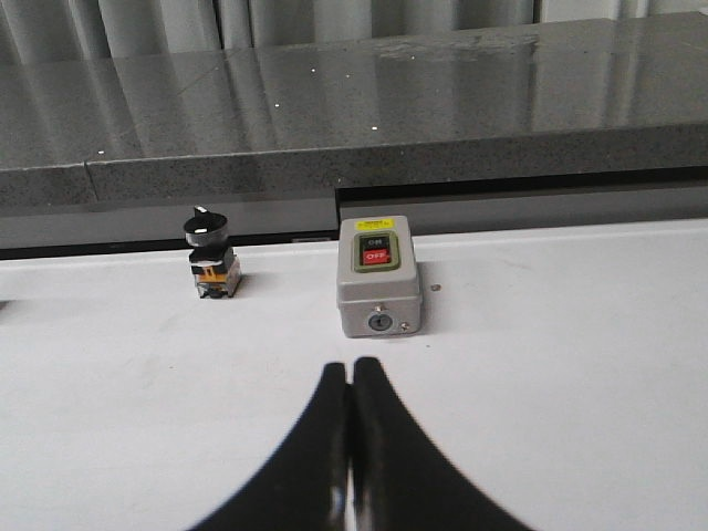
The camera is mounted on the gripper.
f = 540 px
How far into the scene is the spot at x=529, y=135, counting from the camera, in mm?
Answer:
467 millimeters
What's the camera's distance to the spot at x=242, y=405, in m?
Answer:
0.348 meters
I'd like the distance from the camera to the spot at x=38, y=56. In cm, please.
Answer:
109.7 centimeters
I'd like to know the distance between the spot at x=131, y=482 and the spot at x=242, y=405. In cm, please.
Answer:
7.5 centimeters
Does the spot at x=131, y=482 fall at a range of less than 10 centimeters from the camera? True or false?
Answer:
false
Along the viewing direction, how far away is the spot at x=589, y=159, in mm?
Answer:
473 millimeters
